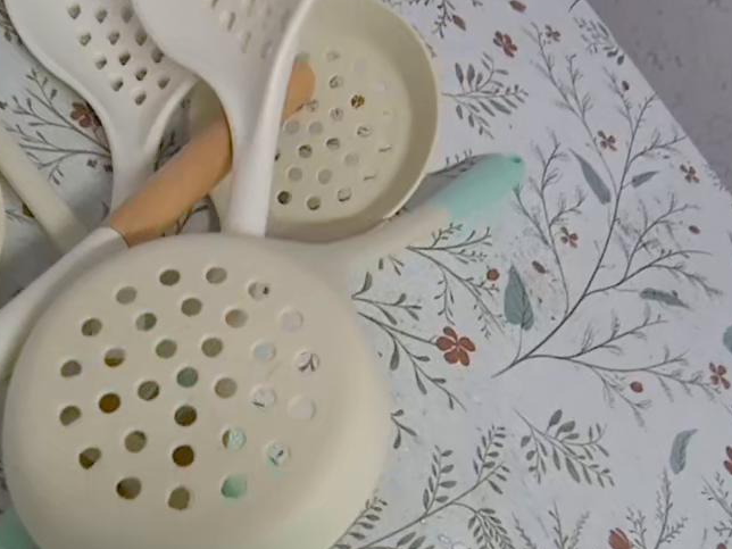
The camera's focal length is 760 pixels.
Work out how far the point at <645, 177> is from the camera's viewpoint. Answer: 479 mm
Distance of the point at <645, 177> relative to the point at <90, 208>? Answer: 328 mm
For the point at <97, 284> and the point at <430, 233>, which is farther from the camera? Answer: The point at <430, 233>
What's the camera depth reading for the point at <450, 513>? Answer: 299 mm
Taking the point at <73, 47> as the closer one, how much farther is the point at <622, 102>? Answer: 194 mm
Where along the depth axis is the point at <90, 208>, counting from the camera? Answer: 290 mm
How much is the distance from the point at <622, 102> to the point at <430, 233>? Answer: 212 mm
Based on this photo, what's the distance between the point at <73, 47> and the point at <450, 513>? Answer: 233 mm
